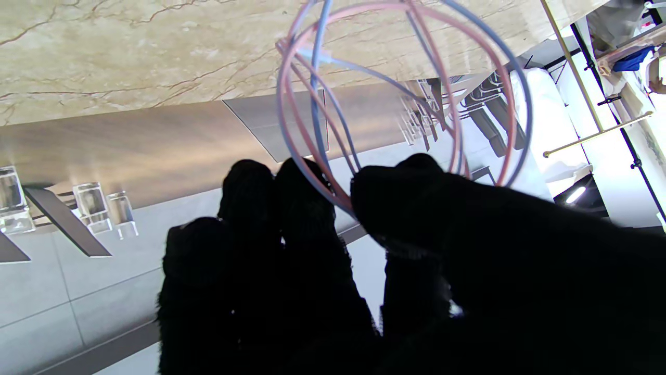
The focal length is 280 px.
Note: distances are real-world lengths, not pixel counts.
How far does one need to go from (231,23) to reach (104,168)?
0.266 metres

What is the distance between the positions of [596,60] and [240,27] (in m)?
1.987

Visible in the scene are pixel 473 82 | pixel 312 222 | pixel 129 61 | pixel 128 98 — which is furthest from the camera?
pixel 473 82

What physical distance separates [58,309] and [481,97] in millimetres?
1217

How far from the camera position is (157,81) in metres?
0.348

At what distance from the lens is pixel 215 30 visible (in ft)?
0.992

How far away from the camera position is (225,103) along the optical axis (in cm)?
47.7

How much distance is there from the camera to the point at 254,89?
454 mm

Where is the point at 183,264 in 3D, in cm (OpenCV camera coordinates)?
(-3.9, 2.0, 7.4)

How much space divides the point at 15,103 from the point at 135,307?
0.266m

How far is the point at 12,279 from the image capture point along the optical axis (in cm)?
31.4

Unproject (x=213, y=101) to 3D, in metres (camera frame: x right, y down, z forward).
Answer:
(-0.193, -0.140, 0.459)

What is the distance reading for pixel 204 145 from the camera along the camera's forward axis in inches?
18.14

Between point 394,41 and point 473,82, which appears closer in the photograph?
point 394,41

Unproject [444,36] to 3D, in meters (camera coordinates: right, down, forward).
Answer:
(0.202, -0.273, 0.512)

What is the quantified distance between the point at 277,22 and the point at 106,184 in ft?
1.020

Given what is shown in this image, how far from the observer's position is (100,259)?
0.358 meters

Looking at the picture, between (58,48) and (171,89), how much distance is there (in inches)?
4.98

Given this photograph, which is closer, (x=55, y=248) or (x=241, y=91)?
(x=55, y=248)

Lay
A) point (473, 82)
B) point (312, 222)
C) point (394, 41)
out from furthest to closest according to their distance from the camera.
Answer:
point (473, 82) → point (394, 41) → point (312, 222)

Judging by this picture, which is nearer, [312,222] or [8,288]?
[312,222]

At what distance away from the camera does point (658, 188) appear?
1.552 meters

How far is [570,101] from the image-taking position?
11.662 ft
